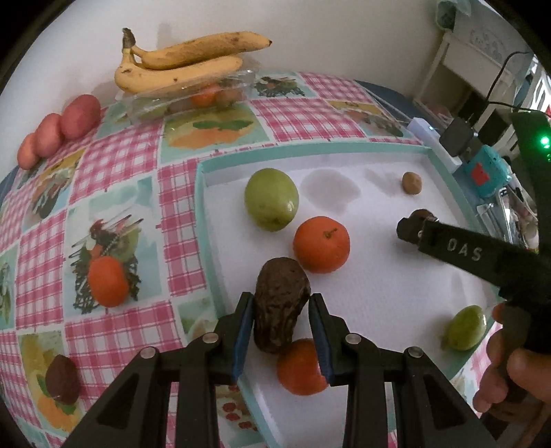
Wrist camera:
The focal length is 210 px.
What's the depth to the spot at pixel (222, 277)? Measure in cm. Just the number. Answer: 13.9
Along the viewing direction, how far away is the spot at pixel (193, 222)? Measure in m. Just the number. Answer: 0.158
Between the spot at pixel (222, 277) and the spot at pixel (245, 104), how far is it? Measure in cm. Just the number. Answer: 23.0
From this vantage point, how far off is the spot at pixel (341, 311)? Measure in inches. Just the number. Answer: 5.5
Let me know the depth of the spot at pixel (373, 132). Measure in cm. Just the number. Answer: 23.6
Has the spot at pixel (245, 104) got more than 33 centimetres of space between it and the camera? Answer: No
